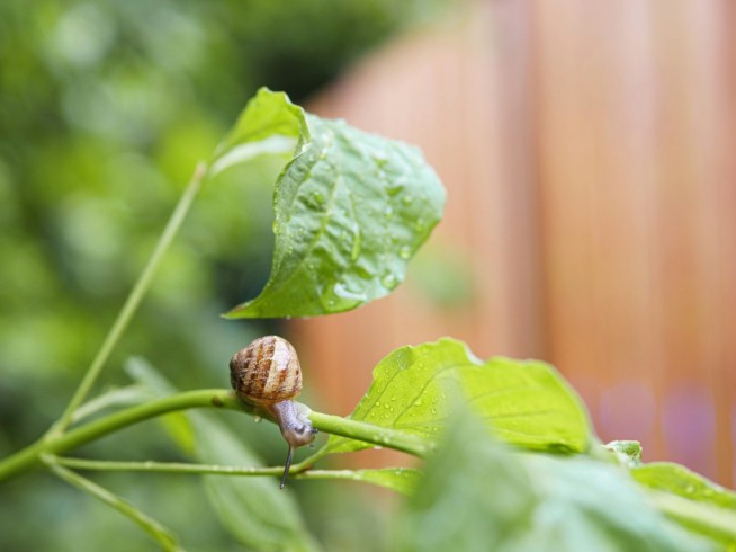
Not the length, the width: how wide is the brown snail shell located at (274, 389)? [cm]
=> 1.4 centimetres
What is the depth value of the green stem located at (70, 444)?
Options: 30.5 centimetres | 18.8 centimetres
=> 30.5 centimetres
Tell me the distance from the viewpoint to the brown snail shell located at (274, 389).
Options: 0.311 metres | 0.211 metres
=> 0.311 metres
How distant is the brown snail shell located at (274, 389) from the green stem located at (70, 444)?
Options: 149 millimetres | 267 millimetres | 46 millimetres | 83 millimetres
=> 46 millimetres
